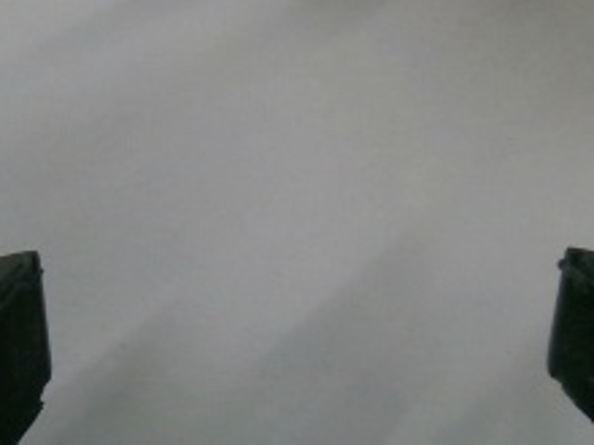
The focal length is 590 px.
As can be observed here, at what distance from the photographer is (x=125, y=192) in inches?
5.45

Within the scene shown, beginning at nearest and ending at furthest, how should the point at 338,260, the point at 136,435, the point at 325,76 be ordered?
1. the point at 136,435
2. the point at 338,260
3. the point at 325,76

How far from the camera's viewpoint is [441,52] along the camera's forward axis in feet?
0.576

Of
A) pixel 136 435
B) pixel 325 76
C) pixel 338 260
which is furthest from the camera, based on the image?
pixel 325 76

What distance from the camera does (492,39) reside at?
0.181 meters

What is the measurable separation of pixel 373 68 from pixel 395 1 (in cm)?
3.0

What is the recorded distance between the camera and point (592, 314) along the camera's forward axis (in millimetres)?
88

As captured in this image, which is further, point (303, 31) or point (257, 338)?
point (303, 31)

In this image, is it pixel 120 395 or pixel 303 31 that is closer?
pixel 120 395

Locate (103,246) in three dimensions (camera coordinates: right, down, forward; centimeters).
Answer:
(-4.4, 0.6, 13.1)

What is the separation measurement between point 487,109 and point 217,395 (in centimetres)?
10.6

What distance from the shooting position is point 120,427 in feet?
0.367

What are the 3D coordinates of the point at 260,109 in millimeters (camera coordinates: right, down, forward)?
(-10, -30, 157)

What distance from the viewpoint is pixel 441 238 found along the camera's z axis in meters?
0.144

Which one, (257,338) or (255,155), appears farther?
(255,155)

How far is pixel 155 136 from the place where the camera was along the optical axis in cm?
14.8

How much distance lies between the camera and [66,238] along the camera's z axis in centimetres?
13.0

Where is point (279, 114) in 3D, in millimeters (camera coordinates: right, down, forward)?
(-5, -28, 156)

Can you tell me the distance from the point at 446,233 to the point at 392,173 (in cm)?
2.0

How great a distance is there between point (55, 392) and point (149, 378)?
1.9 centimetres

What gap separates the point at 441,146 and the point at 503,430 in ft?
0.235

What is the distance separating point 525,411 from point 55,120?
0.129 m

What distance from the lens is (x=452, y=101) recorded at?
16.6 cm
